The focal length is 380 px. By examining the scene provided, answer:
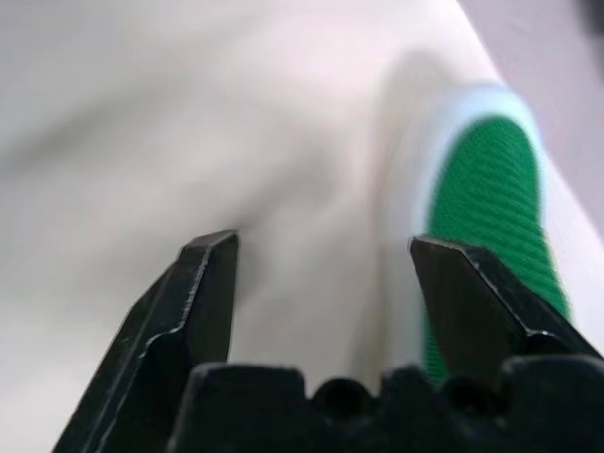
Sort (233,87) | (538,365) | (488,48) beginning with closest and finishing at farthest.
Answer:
(538,365) → (233,87) → (488,48)

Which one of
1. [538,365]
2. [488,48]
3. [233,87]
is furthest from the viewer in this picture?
[488,48]

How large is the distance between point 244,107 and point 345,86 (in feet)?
0.130

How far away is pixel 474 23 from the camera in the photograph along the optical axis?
18.1 cm

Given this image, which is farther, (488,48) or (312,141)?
(488,48)

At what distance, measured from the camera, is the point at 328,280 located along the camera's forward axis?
0.394ft

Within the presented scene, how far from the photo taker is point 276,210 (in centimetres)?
11.8

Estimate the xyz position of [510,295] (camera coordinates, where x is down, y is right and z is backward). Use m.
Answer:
(0.012, 0.038, -0.069)

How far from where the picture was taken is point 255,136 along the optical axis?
0.114m

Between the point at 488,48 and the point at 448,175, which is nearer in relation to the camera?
the point at 448,175

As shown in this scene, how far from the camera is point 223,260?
0.281 feet

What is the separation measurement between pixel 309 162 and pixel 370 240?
0.034 m

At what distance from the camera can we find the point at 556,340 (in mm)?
62

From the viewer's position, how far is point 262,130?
11.5 centimetres

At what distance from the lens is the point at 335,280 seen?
121mm

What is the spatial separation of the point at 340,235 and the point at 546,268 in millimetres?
73

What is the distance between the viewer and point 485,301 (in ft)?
0.233

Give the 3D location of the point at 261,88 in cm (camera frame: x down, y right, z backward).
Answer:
(-4.1, -1.2, -11.4)

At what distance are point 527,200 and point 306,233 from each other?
8.1cm

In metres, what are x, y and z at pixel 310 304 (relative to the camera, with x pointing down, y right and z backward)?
(0.024, 0.003, -0.115)

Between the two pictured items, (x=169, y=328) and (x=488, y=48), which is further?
(x=488, y=48)

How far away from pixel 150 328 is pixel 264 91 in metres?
0.079

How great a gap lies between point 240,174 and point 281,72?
3.5 centimetres
